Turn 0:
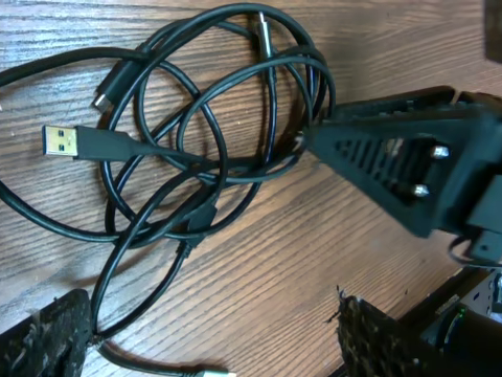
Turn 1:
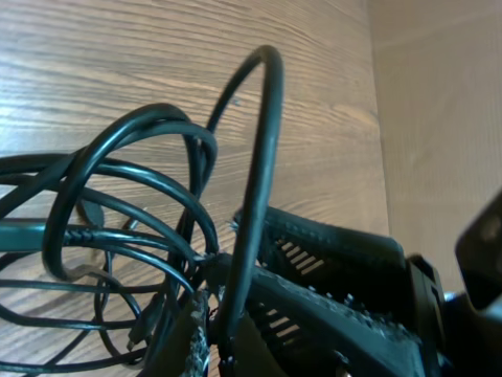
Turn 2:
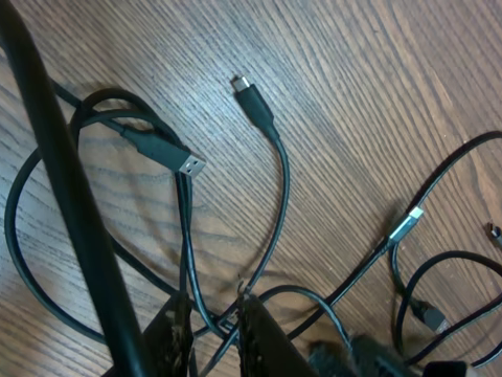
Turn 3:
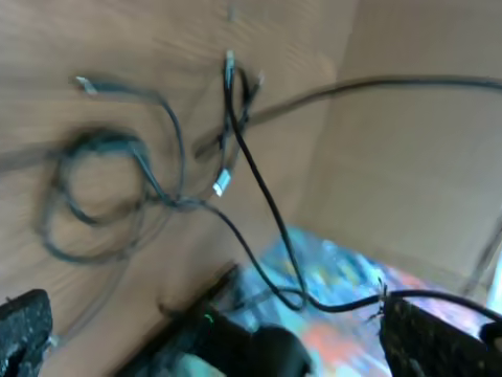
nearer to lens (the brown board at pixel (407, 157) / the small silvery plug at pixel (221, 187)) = small silvery plug
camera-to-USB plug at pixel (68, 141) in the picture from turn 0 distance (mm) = 136
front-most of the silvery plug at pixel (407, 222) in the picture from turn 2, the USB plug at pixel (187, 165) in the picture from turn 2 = USB plug
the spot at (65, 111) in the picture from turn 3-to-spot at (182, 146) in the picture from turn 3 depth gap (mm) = 128
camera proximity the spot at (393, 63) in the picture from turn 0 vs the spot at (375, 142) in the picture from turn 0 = spot at (375, 142) in the picture from turn 0
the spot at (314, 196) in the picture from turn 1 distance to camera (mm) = 594
